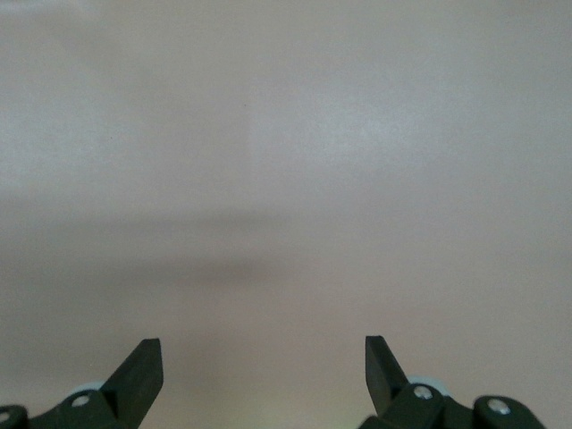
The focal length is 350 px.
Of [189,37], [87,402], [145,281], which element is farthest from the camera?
[145,281]

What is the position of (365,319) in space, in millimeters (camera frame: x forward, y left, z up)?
(660, -149, -198)

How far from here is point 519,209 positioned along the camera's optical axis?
62.2 cm

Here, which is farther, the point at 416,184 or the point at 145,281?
the point at 145,281

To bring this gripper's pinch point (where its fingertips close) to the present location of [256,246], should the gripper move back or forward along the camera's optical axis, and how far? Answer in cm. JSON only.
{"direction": "forward", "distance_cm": 48.3}

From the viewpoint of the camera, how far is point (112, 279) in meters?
0.665

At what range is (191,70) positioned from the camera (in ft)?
1.988

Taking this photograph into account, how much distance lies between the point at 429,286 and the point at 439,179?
201mm

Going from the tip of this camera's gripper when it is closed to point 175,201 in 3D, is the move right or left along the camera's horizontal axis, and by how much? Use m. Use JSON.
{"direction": "left", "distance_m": 0.197}

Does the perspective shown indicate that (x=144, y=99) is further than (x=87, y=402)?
Yes

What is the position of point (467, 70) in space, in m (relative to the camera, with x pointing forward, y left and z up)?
(0.592, -0.310, 0.252)

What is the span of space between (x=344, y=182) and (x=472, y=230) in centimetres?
25.1

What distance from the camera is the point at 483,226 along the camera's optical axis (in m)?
0.628

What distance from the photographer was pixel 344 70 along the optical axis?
0.598m

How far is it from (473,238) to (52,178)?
789 millimetres

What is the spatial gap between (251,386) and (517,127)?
2.275 ft

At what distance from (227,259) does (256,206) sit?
0.378 feet

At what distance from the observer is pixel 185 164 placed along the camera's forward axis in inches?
24.78

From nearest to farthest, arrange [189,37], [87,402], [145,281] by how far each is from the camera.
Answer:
[87,402] < [189,37] < [145,281]

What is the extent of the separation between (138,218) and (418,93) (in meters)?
0.556

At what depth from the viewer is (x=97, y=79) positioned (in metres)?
0.613

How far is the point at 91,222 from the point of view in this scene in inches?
25.60

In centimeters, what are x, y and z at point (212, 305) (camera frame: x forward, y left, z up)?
(66.6, 14.6, -17.2)

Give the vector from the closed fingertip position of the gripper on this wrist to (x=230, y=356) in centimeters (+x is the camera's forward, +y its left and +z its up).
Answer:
(51.5, 10.3, -21.7)

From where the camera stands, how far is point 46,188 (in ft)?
2.111

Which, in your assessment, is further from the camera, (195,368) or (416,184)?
(195,368)

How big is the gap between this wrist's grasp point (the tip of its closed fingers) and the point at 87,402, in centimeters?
7.9
